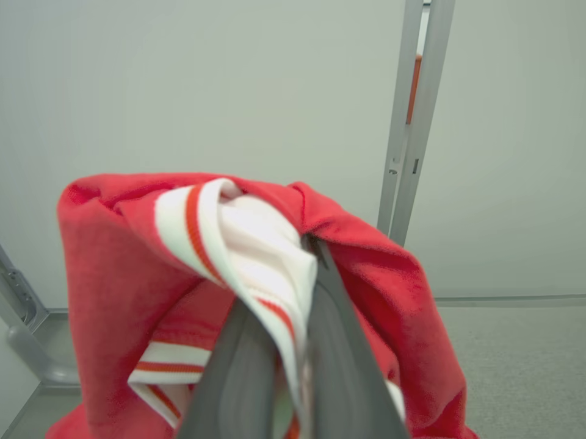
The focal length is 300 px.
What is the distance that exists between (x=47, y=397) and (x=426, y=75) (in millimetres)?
1070

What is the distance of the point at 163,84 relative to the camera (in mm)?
549

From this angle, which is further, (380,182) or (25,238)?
(25,238)

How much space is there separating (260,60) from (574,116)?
624mm

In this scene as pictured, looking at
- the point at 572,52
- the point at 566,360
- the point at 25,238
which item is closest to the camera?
the point at 566,360

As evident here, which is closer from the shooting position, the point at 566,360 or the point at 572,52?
the point at 566,360

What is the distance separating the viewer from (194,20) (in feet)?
1.61

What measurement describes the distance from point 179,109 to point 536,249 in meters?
0.90

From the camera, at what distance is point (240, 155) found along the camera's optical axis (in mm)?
627

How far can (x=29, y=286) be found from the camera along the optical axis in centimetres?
80.8

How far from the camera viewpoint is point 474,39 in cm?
51.1

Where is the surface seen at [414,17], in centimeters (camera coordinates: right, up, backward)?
(20.8, 34.6, -49.4)

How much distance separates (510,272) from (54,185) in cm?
116.3

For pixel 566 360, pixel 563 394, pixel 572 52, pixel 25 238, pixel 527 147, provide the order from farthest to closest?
pixel 25 238, pixel 527 147, pixel 572 52, pixel 566 360, pixel 563 394

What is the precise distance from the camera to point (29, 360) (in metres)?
0.65

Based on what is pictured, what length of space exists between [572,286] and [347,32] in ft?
2.94

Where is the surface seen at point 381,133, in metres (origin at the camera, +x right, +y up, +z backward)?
(0.179, 0.174, -0.602)

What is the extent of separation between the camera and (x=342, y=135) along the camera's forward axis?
0.60 metres

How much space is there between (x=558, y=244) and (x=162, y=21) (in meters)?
1.01

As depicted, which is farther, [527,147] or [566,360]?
[527,147]

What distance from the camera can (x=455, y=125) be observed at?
23.30 inches

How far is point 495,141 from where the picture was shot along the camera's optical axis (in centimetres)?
60.7

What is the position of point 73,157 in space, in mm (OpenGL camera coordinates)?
(-488, 138, -628)
